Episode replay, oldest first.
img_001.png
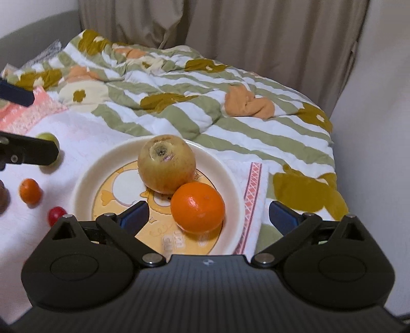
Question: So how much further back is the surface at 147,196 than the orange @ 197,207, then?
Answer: The surface at 147,196 is farther by 43 millimeters.

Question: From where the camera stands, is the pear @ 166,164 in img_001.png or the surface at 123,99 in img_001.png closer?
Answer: The pear @ 166,164 in img_001.png is closer.

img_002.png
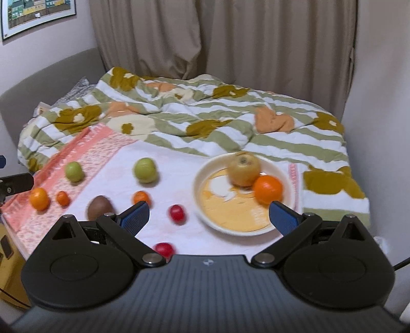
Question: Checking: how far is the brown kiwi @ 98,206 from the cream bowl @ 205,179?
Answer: My estimate is 222 millimeters.

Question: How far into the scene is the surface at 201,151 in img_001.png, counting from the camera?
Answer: Approximately 259 millimeters.

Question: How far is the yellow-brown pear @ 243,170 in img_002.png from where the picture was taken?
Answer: About 357 millimeters.

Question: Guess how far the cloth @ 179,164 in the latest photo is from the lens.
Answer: I'd say 448 millimeters.

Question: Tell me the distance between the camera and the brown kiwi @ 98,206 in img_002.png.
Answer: It's roughly 310 millimeters from the lens.

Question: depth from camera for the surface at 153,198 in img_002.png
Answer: Its depth is about 373 millimeters.

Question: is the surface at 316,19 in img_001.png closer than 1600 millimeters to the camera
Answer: yes

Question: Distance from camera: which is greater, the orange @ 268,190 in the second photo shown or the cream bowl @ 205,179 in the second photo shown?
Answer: That would be the cream bowl.

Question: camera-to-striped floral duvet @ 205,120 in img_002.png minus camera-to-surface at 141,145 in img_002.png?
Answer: Roughly 399 millimeters.

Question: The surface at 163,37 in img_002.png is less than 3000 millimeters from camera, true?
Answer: yes

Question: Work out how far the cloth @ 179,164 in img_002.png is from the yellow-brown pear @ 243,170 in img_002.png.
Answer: 162 millimeters or so.

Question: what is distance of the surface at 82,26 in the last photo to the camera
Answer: I'd estimate 1147 millimeters.

